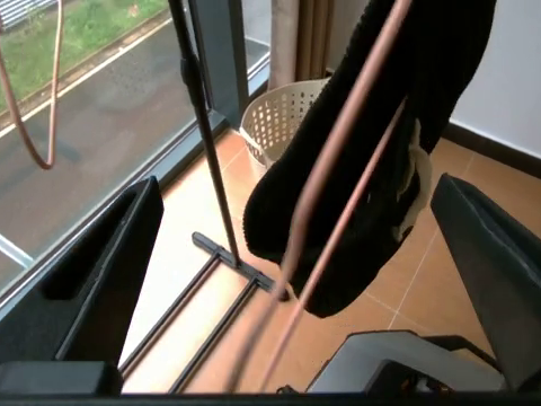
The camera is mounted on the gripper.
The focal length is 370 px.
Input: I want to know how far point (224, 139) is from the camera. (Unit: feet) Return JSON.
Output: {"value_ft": 5.5}
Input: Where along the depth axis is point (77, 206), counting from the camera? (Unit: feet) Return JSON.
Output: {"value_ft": 4.2}
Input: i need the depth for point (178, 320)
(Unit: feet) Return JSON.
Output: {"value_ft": 4.0}
